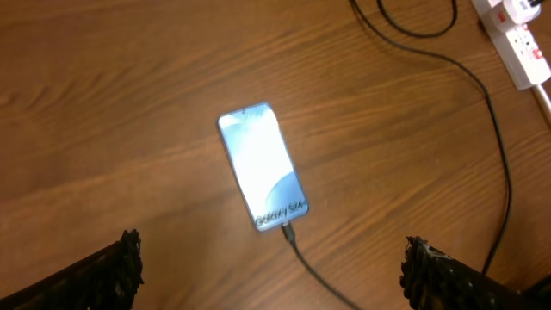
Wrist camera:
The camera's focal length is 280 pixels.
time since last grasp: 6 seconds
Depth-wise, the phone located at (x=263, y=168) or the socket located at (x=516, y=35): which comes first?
the phone
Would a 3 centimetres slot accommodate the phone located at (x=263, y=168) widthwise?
no
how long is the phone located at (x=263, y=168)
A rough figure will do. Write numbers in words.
sixteen centimetres
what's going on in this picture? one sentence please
a smartphone with a cable plugged into it lies on a brown wooden surface, with a power strip in the top right corner and dark gripper fingers at the bottom.
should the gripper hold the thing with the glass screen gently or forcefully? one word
gently
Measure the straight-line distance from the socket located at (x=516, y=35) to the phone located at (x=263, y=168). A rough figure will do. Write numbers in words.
fifty centimetres
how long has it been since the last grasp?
6 seconds
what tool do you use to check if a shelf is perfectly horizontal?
a spirit level
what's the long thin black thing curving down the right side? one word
cable
